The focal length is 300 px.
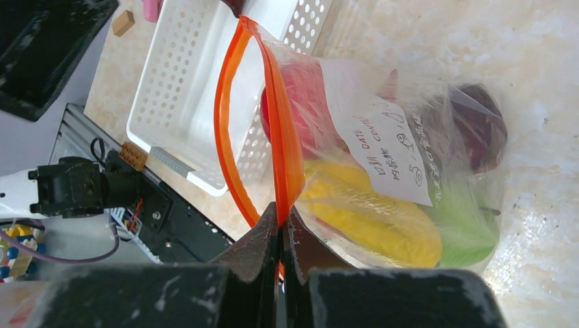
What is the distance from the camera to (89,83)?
2.117 feet

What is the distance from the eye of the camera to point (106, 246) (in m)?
0.582

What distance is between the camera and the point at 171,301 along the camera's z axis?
0.031 m

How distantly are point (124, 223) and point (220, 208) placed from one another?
237 millimetres

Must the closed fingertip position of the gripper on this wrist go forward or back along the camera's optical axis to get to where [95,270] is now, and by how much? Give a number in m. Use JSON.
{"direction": "back", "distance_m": 0.116}

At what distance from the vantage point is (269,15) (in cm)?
41.5

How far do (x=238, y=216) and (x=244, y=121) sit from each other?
139 mm

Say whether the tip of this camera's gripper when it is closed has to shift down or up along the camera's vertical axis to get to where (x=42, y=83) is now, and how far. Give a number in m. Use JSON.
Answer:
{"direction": "up", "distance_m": 0.067}

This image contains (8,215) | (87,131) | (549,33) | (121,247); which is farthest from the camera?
(87,131)

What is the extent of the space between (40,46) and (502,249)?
391 millimetres

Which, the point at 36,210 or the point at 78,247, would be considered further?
the point at 78,247

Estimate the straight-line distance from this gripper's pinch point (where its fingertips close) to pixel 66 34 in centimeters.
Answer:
15.4

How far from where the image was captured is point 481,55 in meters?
0.295

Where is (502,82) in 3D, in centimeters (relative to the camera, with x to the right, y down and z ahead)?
(20.9, -8.2, 28.6)

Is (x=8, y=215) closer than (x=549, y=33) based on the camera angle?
No

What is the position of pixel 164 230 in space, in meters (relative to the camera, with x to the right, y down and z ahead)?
(-0.213, 0.110, 0.500)

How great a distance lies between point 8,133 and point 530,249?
0.889 meters

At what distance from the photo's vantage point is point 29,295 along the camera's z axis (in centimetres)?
63.3

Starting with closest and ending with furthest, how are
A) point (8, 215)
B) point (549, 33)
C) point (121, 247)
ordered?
1. point (549, 33)
2. point (8, 215)
3. point (121, 247)

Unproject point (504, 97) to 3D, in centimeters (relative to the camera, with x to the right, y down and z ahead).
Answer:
(21.0, -6.7, 28.5)

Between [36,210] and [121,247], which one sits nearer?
[36,210]

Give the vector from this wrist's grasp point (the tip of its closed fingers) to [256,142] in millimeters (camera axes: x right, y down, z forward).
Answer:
(-36, -49, 207)

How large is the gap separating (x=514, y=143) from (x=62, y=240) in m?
0.843

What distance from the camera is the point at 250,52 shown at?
16.87 inches

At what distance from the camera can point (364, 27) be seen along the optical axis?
0.352m

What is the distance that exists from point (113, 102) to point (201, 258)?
14.57 inches

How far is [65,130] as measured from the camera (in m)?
0.666
